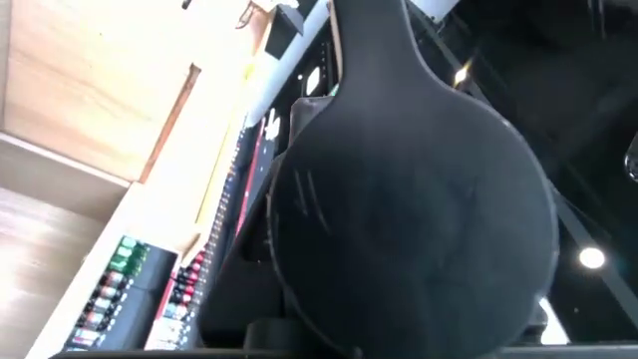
**Question:** How much distance separates the camera from the surface at (67, 71)?
1: 38cm
2: 53cm
**Answer:** 2

**Question:** Not the pixel distance, the real one: how far is the surface at (98, 176) from the surface at (153, 131)?
1: 8cm
2: 12cm
3: 18cm
4: 5cm
**Answer:** 3

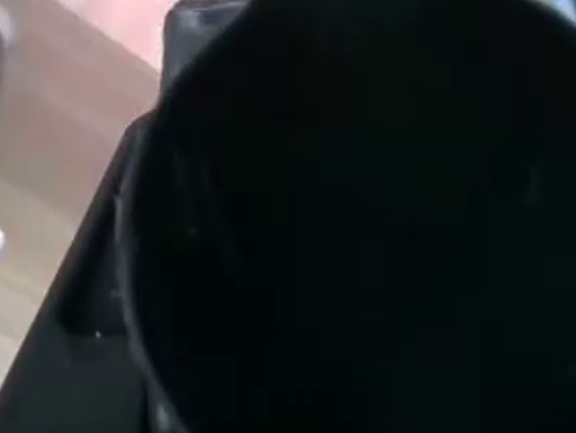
**Question:** How much distance separates the camera from the surface at (46, 159)?
1: 51cm
2: 30cm
**Answer:** 1

**Question:** Not the pixel distance, the real one: how far is the surface at (11, 146) from the surface at (25, 15)?
1: 31cm
2: 15cm
3: 64cm
4: 133cm
**Answer:** 2

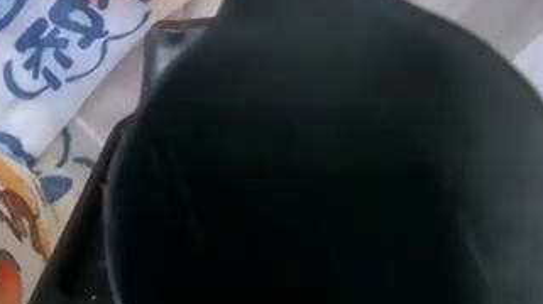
**Question:** How much distance separates the camera from the surface at (71, 27)?
1: 9cm
2: 17cm
**Answer:** 2

**Question:** Not the pixel distance, the real one: how far is the surface at (538, 21) from the surface at (16, 36)?
1: 17cm
2: 55cm
3: 10cm
4: 31cm
**Answer:** 1

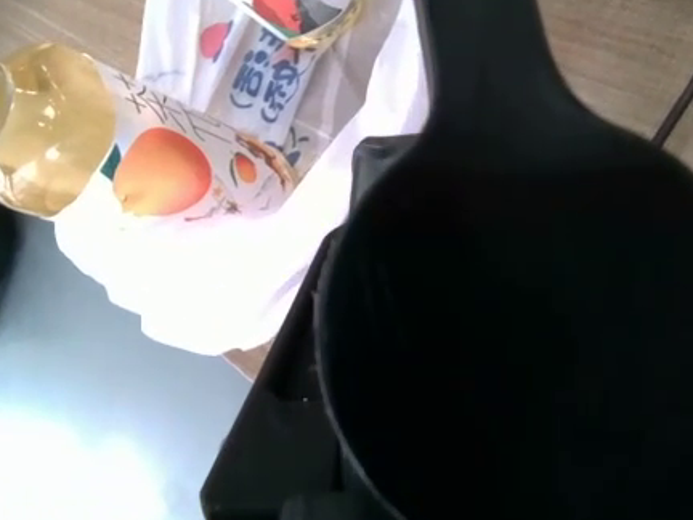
**Question:** How much distance separates the camera from the surface at (13, 310)?
1: 17cm
2: 175cm
3: 36cm
4: 80cm
**Answer:** 2

**Question:** Not the pixel distance, the real one: how far is the surface at (13, 310) from the surface at (247, 316)?
1: 309cm
2: 177cm
**Answer:** 2

